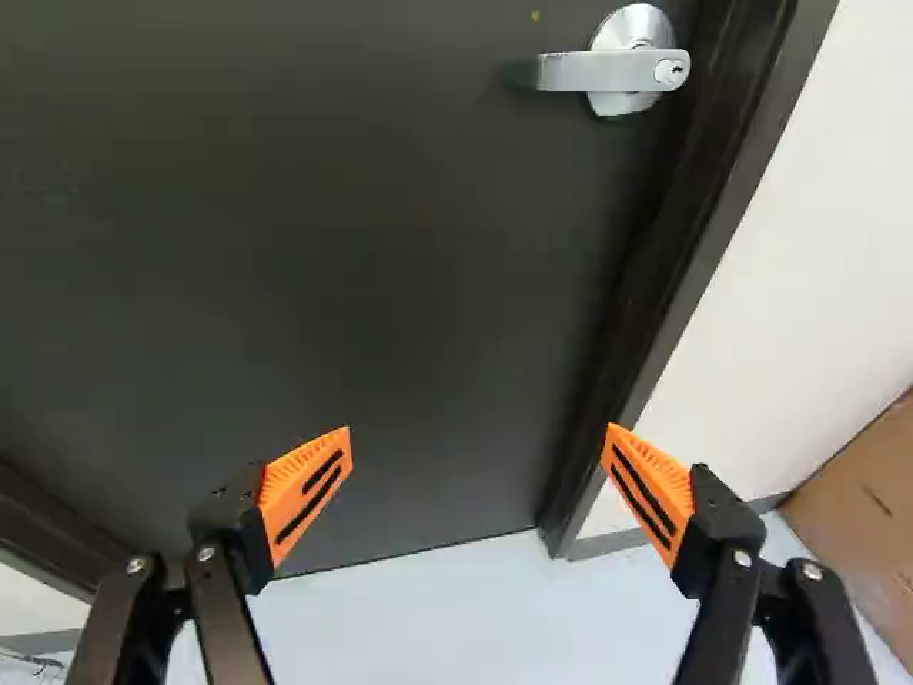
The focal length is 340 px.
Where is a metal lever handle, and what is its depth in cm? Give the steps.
Pixel: (642, 70)
Edges: (508, 70), (689, 70)
Size in the image = 689 - 508 = 181 px
Actual size ~ 14.6 cm
Distance = focal length * actual size / size in the image = 340 * 14.6 / 181 = 27.4 cm
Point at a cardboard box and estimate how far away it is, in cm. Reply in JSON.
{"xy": [850, 513], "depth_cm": 83.8}
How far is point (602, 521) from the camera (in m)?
0.839
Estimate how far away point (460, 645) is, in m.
0.782
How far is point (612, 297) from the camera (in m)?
0.476
